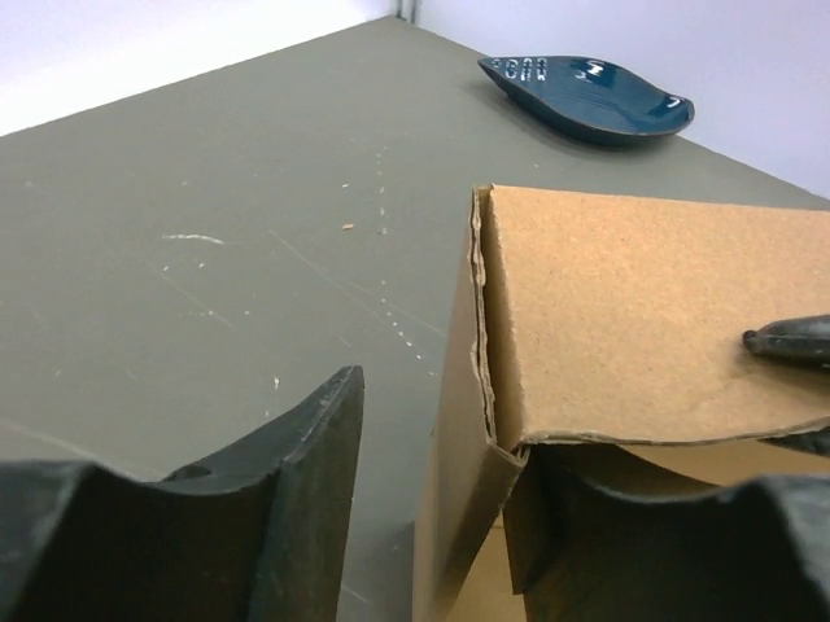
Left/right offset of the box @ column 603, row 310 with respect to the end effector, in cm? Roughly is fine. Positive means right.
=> +3
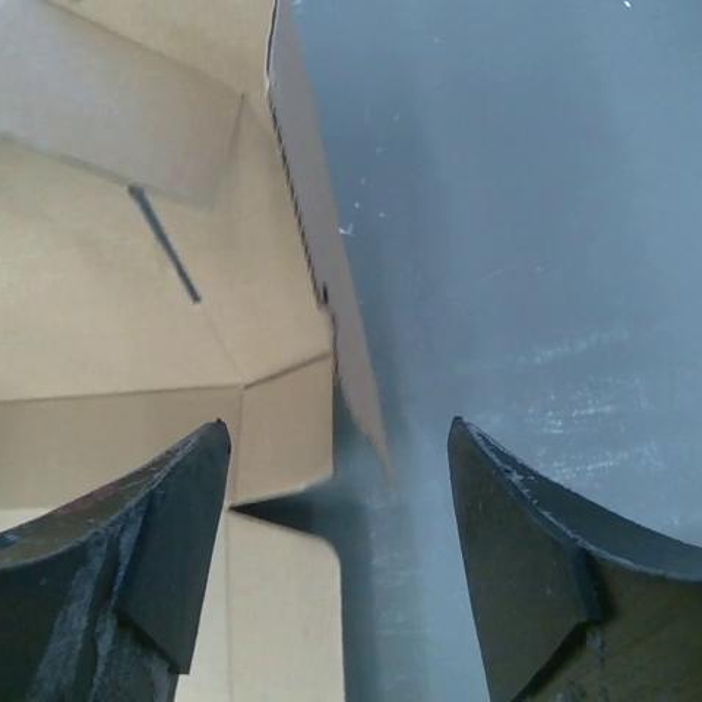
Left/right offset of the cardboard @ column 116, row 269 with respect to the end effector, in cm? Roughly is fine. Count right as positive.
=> -9
